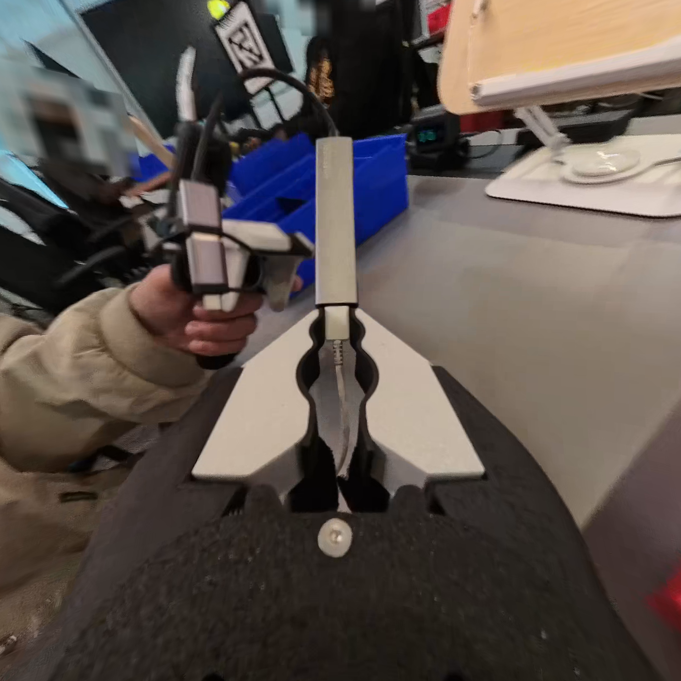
Operator: How far is the beige sleeve seen at x=92, y=361 located from the wooden board seen at x=553, y=44?
Robot: roughly 512 mm
Operator: is the camera less than 300 mm away from the white usb-c plug seen at x=336, y=326
Robot: yes
Operator: For the beige sleeve seen at x=92, y=361 and the grey hub seen at x=335, y=221, which is farther from the camera?
Robot: the beige sleeve
Operator: Kindly provide the distance between pixel x=69, y=579 and the grey connector seen at x=203, y=236.
Robot: roughly 311 mm
Operator: How much extra depth does the wooden board seen at x=553, y=44 have over the grey connector seen at x=203, y=236?
Robot: roughly 78 mm
Operator: is pixel x=645, y=5 closer than 100 mm to the camera
Robot: no
Operator: the depth at pixel x=502, y=355?
Robot: roughly 238 mm
